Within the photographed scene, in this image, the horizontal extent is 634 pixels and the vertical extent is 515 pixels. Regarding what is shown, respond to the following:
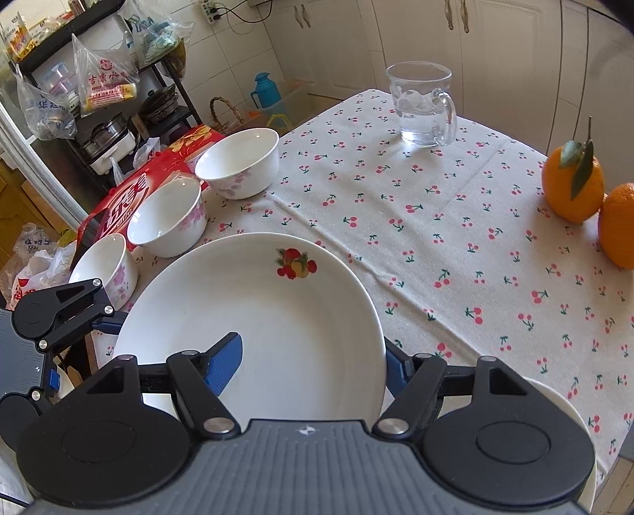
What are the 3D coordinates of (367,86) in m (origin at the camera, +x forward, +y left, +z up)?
(1.234, -0.294, 0.920)

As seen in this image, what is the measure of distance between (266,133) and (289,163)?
53 mm

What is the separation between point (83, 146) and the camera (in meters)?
0.934

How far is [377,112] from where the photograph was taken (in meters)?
0.411

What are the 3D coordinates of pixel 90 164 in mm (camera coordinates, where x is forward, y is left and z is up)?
(985, 970, 477)

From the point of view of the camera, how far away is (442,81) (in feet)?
0.825

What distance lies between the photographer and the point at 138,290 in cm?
33.1

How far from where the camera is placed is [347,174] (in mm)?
340

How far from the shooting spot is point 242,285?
0.177 meters

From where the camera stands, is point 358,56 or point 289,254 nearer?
point 289,254

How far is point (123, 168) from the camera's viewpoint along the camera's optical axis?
1.088 meters

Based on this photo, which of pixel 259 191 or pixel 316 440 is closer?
pixel 316 440

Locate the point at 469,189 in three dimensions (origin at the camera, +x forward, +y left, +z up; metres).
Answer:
(0.280, -0.177, 0.091)

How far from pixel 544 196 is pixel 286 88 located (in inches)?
70.36

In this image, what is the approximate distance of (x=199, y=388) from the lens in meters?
0.071

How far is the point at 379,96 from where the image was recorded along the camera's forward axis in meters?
0.449

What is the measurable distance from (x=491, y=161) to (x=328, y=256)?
0.940ft

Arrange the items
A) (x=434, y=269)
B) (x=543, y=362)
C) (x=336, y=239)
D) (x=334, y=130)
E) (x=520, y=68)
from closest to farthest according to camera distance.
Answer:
(x=543, y=362) → (x=434, y=269) → (x=336, y=239) → (x=334, y=130) → (x=520, y=68)

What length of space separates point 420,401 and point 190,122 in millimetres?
1813

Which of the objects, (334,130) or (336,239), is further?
(334,130)

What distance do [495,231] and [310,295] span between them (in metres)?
0.207

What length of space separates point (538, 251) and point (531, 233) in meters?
0.022

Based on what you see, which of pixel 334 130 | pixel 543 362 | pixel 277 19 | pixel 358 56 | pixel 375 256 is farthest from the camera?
pixel 277 19
